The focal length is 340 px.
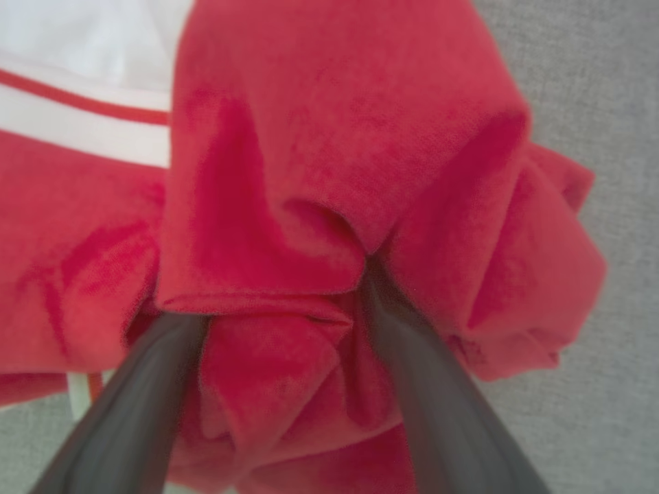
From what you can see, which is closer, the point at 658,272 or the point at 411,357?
the point at 411,357

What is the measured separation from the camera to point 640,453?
0.105 m

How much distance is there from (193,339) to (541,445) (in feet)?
0.346

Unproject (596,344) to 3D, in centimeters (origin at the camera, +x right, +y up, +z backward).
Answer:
(7.7, -2.8, -9.9)

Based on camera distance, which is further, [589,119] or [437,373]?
[589,119]

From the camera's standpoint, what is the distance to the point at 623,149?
93 mm

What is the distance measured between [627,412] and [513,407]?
0.120 ft

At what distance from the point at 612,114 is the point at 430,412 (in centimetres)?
9.4

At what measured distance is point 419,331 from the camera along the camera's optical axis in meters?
0.076

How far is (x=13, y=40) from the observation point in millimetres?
87

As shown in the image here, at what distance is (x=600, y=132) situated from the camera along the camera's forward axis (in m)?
0.092

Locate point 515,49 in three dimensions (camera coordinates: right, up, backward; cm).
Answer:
(5.0, 5.3, -8.9)

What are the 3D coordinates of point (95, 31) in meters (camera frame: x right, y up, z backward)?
(-0.068, 0.063, -0.088)

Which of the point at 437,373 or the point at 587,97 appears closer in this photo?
the point at 437,373

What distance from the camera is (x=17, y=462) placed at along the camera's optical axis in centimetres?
10.2

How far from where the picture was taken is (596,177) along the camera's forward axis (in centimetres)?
9.4

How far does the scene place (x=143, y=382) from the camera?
0.062 m

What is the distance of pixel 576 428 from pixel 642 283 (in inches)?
1.84

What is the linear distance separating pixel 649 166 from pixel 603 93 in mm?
24

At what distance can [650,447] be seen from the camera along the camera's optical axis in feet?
0.343

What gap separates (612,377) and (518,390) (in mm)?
29
